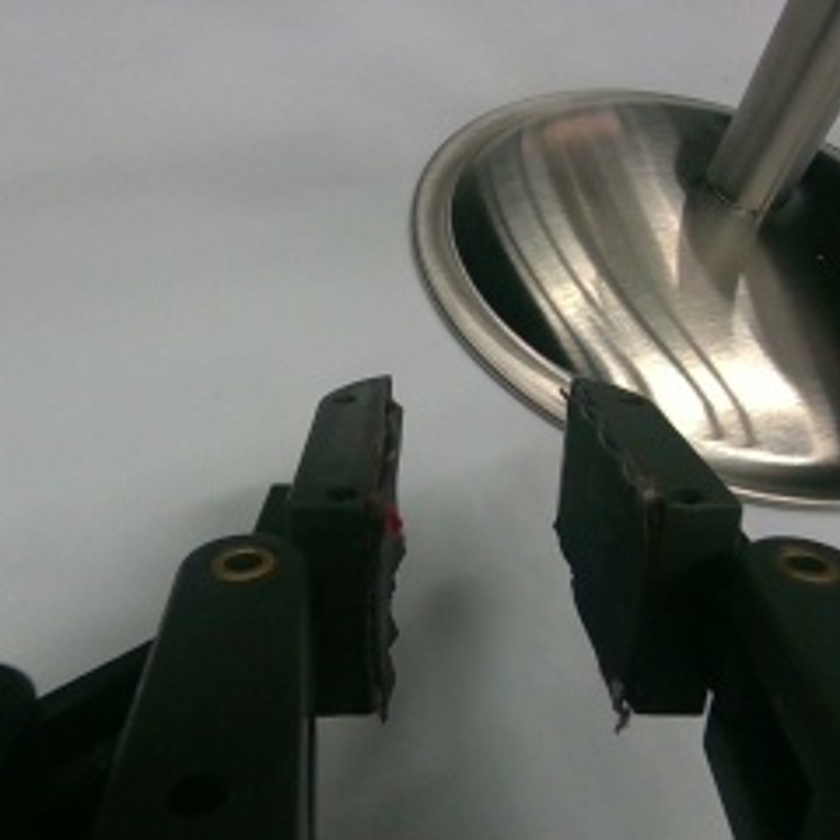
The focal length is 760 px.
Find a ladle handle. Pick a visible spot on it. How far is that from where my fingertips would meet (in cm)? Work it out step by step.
Where the fingertips would meet: pixel (477, 434), depth ≈ 11.2 cm
Ladle handle: pixel (792, 75), depth ≈ 15.0 cm
Forward = object depth - fingertip depth = 15.0 - 11.2 = 3.8 cm
Right of the fingertips ≈ 6.6 cm
Down from the fingertips ≈ -7.1 cm
Distance = sqrt(forward^2 + right^2 + down^2) = sqrt(3.8^2 + 6.6^2 + (-7.1)^2) = 10.4 cm
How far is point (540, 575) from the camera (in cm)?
12.8
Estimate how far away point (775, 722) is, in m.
0.058
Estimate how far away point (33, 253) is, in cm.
16.4
